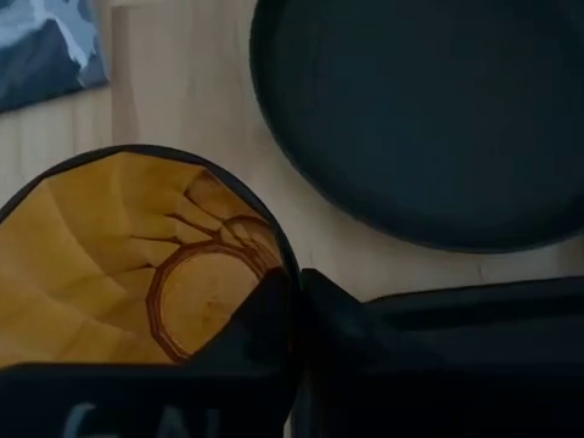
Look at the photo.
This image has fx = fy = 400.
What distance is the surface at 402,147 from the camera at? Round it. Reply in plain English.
Somewhere near 0.26 meters.
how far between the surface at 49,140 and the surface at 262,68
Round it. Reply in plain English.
Roughly 0.16 meters.
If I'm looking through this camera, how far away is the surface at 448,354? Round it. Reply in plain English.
I'd say 0.23 meters.
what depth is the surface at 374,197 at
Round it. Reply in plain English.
I'd say 0.24 meters.
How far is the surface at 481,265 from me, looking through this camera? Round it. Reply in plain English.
I'd estimate 0.25 meters.
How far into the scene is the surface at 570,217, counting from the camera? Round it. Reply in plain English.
Roughly 0.23 meters from the viewpoint.
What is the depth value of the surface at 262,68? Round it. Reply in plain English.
Maybe 0.25 meters.
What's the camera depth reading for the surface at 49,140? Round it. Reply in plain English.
That's 0.26 meters.
